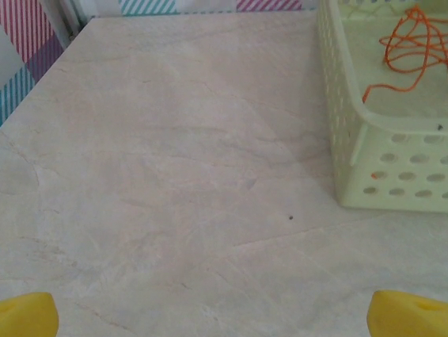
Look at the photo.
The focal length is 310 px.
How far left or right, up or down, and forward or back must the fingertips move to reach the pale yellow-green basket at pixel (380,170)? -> right by 9.4 cm / up by 0.8 cm / forward by 9.0 cm
